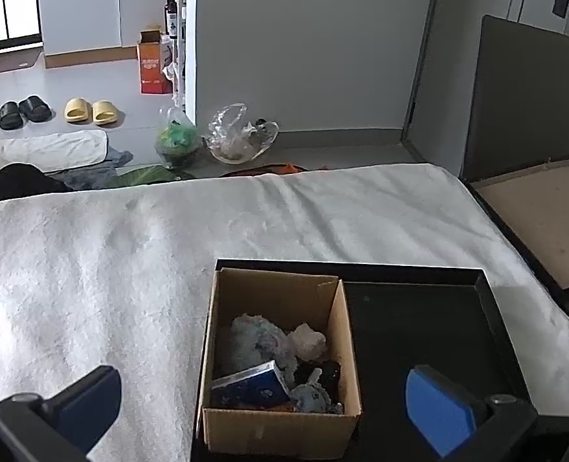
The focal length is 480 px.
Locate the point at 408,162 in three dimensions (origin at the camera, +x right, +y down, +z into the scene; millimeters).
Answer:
(505, -279, 1899)

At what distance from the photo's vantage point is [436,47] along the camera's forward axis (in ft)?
5.580

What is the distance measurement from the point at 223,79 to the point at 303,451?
145.2 cm

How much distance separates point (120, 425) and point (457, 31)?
1633 mm

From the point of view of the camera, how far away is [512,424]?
0.080 meters

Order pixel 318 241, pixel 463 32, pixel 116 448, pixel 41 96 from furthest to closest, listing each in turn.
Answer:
pixel 41 96
pixel 463 32
pixel 318 241
pixel 116 448

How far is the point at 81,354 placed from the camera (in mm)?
543

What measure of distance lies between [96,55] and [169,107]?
0.907 metres

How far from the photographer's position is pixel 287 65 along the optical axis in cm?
168.1

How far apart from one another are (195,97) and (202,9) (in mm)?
329

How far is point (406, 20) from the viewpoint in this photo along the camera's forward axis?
1.678 metres

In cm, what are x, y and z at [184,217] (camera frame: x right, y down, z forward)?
(-16.5, -2.3, 78.1)

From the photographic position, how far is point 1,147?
1.709m

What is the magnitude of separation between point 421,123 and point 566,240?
1.164 m

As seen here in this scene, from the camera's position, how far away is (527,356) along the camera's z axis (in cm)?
58.6

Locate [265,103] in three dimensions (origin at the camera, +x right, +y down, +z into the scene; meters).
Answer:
(-0.068, -0.479, 1.758)

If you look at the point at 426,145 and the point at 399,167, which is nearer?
the point at 399,167

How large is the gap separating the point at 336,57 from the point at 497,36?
0.898 meters

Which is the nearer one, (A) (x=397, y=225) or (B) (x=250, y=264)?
(B) (x=250, y=264)

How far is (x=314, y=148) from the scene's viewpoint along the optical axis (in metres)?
1.876

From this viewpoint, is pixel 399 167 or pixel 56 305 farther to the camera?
pixel 399 167

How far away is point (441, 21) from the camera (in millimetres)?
1634

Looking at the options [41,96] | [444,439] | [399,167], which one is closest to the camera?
[444,439]
